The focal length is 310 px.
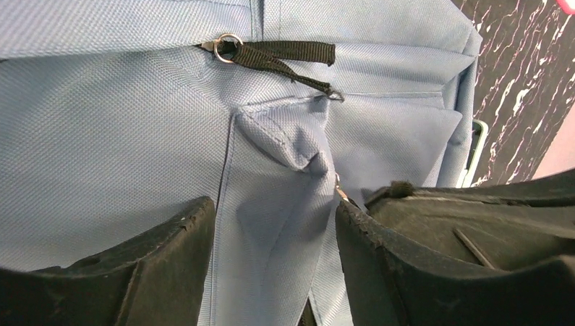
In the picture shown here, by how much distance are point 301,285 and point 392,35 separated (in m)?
0.154

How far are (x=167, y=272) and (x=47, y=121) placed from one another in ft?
0.226

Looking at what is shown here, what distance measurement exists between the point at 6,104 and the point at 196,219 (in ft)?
0.232

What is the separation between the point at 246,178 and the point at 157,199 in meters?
0.040

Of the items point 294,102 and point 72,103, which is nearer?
point 72,103

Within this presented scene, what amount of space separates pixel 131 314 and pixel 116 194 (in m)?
0.071

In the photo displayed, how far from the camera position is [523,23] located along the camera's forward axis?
0.395m

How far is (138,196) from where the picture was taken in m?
0.127

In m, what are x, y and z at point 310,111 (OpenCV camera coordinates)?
(0.011, -0.025, 0.157)

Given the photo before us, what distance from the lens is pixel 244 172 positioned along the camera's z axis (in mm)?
145

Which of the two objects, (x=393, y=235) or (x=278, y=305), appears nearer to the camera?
(x=393, y=235)

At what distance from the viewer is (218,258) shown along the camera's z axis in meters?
0.154

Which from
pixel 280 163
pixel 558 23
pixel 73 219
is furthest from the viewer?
pixel 558 23

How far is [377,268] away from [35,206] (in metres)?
0.119

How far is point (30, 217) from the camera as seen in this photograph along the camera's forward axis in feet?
0.360

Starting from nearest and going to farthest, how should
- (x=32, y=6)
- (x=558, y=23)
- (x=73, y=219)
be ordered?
(x=32, y=6)
(x=73, y=219)
(x=558, y=23)

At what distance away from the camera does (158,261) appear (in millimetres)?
79

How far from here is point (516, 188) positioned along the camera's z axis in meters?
0.144

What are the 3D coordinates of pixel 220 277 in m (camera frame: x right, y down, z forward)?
(-0.034, 0.058, 0.157)

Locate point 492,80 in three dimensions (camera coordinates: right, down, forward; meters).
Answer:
(0.263, -0.105, 0.406)

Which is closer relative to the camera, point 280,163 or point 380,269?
point 380,269

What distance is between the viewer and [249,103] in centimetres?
13.7

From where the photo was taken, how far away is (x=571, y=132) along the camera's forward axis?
627mm
